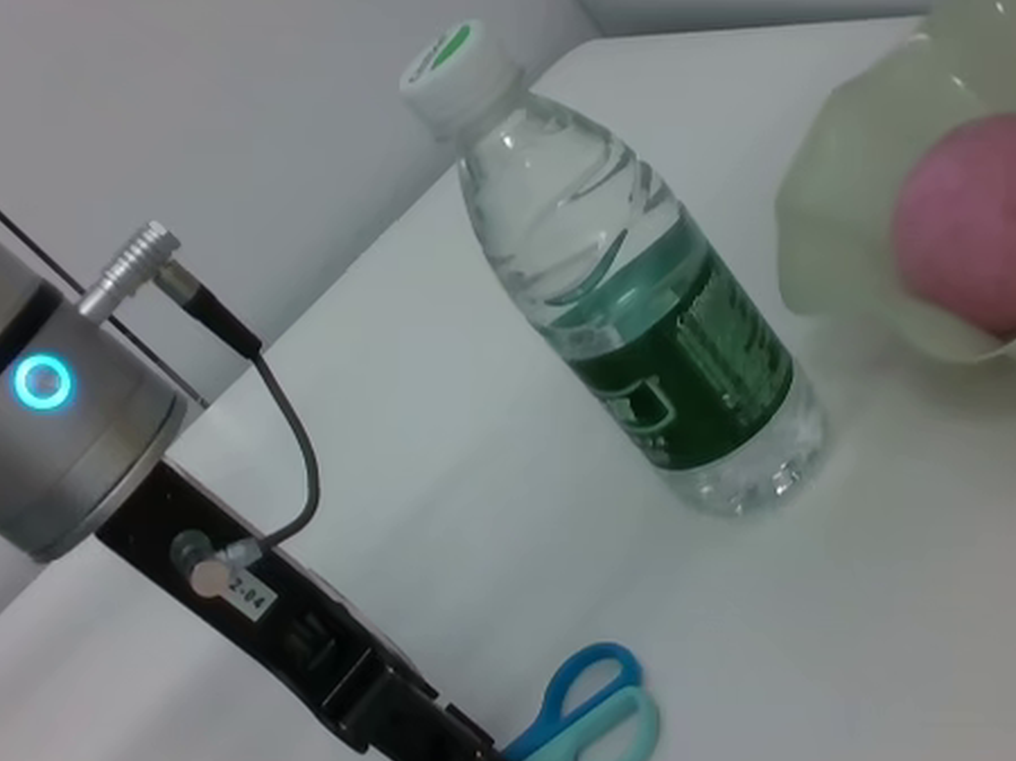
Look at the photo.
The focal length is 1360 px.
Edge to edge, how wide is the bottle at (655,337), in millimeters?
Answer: ~58 mm
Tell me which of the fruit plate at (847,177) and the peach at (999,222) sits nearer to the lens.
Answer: the peach
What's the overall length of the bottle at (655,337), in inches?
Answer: ~7.1 in
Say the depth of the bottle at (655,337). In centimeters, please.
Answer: ~40.7 cm
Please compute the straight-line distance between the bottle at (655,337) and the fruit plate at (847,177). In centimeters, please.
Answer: ~11.5 cm
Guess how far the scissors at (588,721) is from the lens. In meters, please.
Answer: ~0.417 m
